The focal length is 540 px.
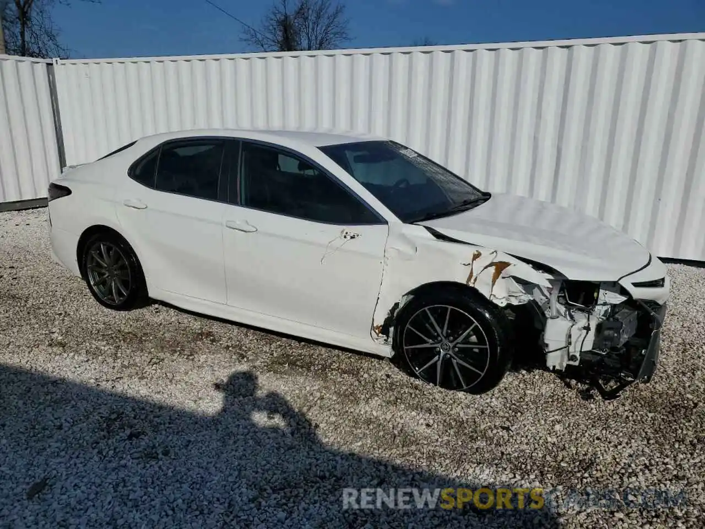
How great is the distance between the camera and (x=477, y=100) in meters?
6.95

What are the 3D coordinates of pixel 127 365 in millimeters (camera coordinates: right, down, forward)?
(-1648, 736, 3979)

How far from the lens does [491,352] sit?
10.8 feet

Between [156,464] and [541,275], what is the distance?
2384 millimetres

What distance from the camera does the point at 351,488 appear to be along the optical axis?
2.74 meters

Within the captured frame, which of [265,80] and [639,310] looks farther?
[265,80]

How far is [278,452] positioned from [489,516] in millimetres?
1159

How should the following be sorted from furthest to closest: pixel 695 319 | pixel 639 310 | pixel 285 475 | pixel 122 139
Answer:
pixel 122 139 > pixel 695 319 > pixel 639 310 > pixel 285 475

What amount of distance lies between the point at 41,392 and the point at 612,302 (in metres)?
3.71

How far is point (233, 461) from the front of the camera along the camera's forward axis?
2924 mm

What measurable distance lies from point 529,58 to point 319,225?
4.40m

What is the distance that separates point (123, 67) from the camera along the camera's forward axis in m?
9.02

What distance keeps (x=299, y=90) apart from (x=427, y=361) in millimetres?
5465

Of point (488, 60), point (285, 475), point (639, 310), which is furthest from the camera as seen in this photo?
point (488, 60)

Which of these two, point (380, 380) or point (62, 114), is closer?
point (380, 380)

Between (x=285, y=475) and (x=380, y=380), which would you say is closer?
(x=285, y=475)

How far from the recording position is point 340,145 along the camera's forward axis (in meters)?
4.06

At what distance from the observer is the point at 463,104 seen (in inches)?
277

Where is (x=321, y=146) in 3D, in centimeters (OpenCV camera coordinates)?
(-23, -86, 393)

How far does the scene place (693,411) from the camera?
345 cm

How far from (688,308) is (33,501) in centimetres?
548

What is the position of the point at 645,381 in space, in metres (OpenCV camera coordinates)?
(1.78, 0.71, 3.30)

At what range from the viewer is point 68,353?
163 inches
